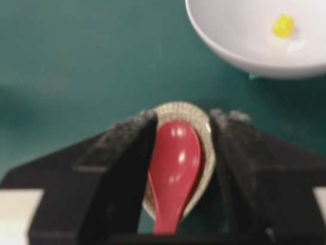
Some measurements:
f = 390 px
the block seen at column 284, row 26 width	1.7 centimeters.
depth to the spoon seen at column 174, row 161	26.6 centimeters.
